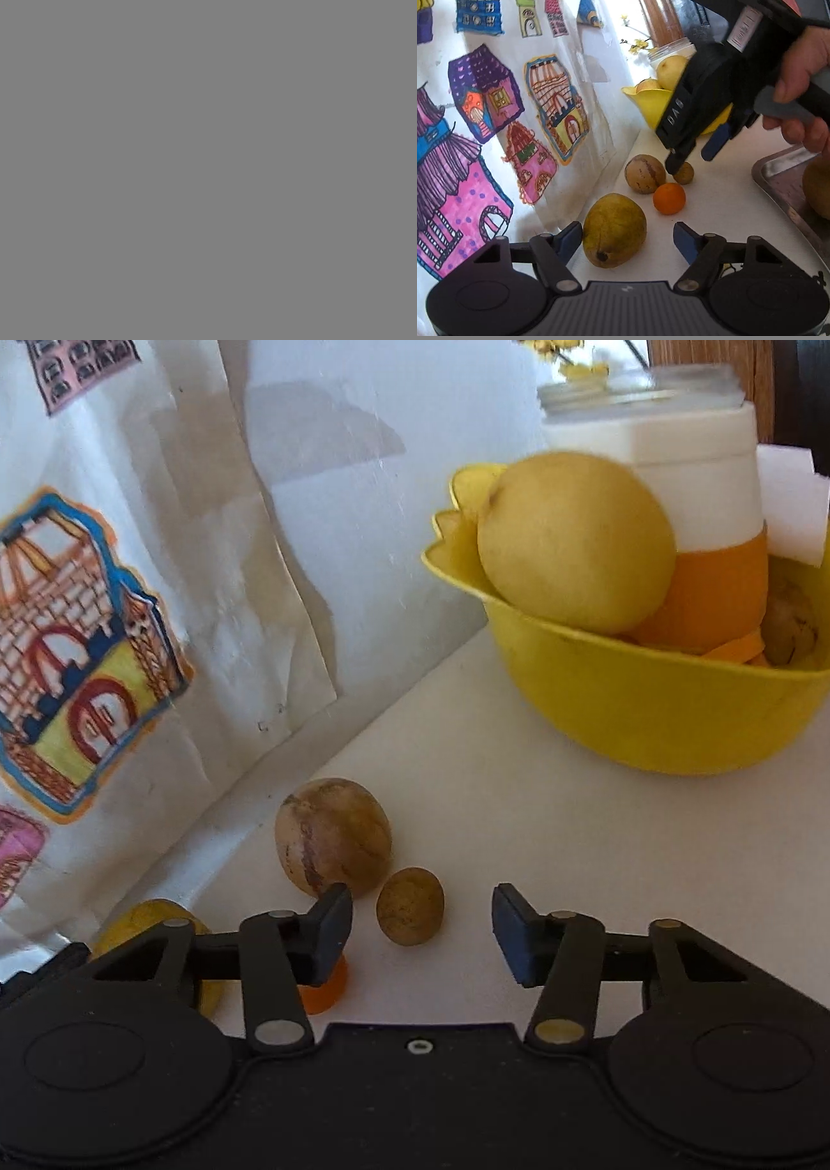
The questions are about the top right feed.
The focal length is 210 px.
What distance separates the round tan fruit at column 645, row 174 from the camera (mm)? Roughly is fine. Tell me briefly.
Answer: Close to 235 millimetres.
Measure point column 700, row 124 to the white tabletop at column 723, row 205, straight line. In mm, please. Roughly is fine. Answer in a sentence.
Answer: The distance is about 94 millimetres.
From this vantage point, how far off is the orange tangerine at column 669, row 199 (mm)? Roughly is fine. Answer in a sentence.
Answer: I'd estimate 199 millimetres.
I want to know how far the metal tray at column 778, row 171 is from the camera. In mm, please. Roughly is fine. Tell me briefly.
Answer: 196 millimetres, roughly.
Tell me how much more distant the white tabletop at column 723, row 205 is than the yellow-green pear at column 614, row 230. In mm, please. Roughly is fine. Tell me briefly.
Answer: By about 44 millimetres.
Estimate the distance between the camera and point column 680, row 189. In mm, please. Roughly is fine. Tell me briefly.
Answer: Looks like 205 millimetres.
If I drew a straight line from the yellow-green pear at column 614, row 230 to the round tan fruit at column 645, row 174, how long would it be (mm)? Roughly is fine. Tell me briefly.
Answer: roughly 101 millimetres
